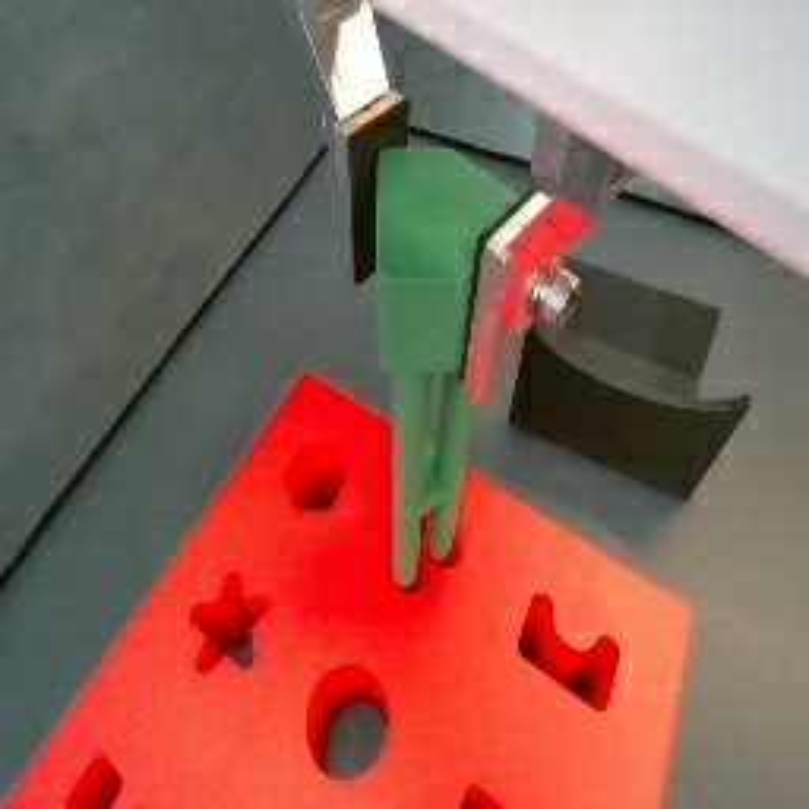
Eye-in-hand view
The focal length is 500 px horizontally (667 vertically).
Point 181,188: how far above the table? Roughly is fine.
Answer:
about 51mm
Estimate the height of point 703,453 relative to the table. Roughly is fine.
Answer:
about 36mm
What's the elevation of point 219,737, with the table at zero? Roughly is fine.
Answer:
about 50mm
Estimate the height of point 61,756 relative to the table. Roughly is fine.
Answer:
about 50mm
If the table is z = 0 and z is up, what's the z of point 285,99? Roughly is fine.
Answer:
about 42mm
